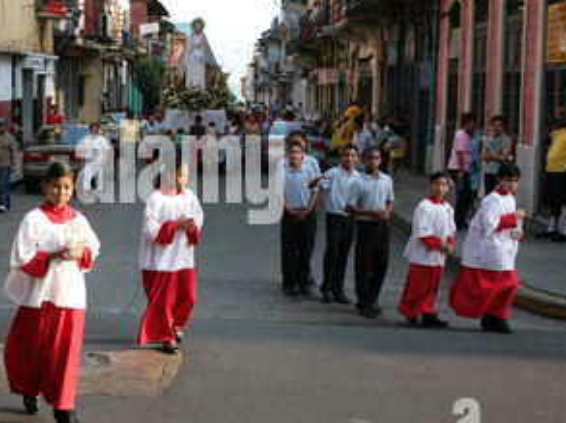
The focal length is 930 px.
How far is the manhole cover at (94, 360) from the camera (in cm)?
707.6
